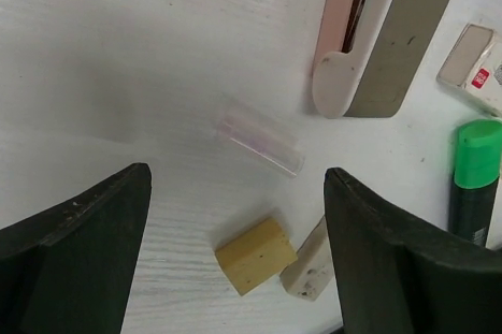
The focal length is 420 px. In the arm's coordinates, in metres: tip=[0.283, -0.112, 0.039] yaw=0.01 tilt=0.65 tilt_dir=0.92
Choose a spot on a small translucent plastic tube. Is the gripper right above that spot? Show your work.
Small translucent plastic tube: pixel (246, 127)
Spot straight below the gripper: (212, 148)
Offset right in the picture ≈ 0.015 m
Offset up in the picture ≈ 0.007 m
Picture right, in the arm's axes = (cos(yaw), sin(yaw)) = (cos(0.01), sin(0.01)) = (1.000, 0.010)
Picture up, in the arm's axes = (-sin(yaw), cos(yaw)) = (-0.010, 1.000)
Move = offset right * picture right + offset up * picture up = 0.015 * (1.000, 0.010) + 0.007 * (-0.010, 1.000) = (0.015, 0.007) m
New position = tip + move = (0.283, -0.112) + (0.015, 0.007) = (0.298, -0.105) m
Distance to move = sqrt(0.015^2 + 0.007^2) = 0.017 m
Lined up (within 0.02 m)? 0.017 < 0.02, so yes
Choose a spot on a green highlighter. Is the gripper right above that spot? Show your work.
Green highlighter: pixel (483, 135)
Spot straight below the gripper: (212, 148)
Offset right in the picture ≈ 0.138 m
Offset up in the picture ≈ -0.012 m, after correcting for the viewing angle (in raw pixels, the point is above the landing spot)
Picture right, in the arm's axes = (cos(yaw), sin(yaw)) = (cos(0.01), sin(0.01)) = (1.000, 0.010)
Picture up, in the arm's axes = (-sin(yaw), cos(yaw)) = (-0.010, 1.000)
Move = offset right * picture right + offset up * picture up = 0.138 * (1.000, 0.010) + (-0.012) * (-0.010, 1.000) = (0.138, -0.011) m
New position = tip + move = (0.283, -0.112) + (0.138, -0.011) = (0.421, -0.123) m
Distance to move = sqrt(0.138^2 + (-0.011)^2) = 0.138 m
Lined up (within 0.02 m)? 0.138 >= 0.02, so no
